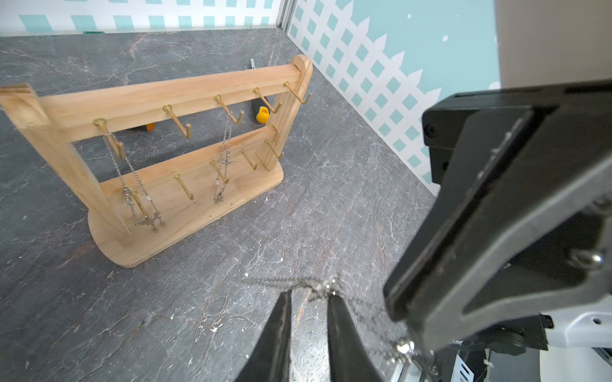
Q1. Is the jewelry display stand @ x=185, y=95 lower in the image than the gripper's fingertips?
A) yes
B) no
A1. B

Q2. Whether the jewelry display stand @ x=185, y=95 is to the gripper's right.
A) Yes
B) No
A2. B

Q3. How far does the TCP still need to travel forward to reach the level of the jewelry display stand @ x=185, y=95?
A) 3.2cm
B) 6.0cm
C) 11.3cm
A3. C

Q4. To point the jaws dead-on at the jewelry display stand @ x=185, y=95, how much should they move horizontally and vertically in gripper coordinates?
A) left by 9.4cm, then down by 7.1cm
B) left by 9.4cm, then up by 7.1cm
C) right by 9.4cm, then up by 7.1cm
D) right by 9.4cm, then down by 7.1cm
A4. B

